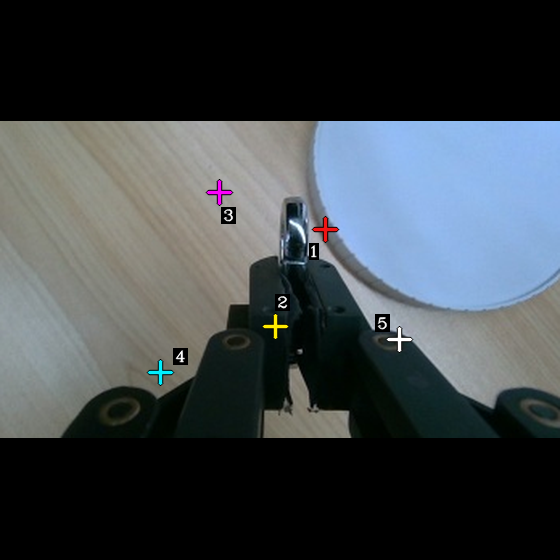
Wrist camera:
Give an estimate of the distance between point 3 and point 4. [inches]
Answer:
4.2 inches
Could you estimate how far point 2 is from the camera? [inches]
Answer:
3.1 inches
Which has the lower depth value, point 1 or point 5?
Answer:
point 5
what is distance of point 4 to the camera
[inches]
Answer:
7.4 inches
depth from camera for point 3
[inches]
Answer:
8.0 inches
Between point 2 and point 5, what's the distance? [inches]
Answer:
1.0 inches
